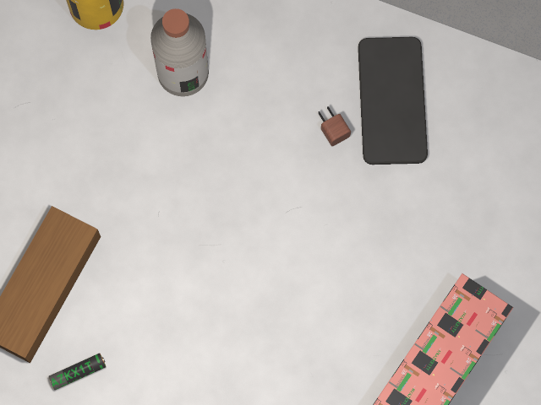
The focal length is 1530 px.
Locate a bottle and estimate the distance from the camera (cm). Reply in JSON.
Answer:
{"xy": [180, 53], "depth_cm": 174.3}

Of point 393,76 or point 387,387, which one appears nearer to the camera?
point 387,387

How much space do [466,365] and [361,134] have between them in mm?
322

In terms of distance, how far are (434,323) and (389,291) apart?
0.101 metres

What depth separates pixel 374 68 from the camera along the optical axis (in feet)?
6.134

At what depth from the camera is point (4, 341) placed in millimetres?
1750

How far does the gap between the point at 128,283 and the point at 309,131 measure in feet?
0.944

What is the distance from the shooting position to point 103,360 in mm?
1773

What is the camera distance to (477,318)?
1.725 m

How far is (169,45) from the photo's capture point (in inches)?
68.32

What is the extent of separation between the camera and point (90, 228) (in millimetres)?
1785

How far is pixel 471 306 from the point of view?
68.03 inches

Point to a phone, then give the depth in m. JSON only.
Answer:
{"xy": [392, 100], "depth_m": 1.859}

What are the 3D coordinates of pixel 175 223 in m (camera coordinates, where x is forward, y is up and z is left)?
(1.827, -0.025, 0.114)

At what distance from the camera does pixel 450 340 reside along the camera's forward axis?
1.718m

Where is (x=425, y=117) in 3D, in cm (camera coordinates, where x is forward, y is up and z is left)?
(185.6, 10.3, -18.8)

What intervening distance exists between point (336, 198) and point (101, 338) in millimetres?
326
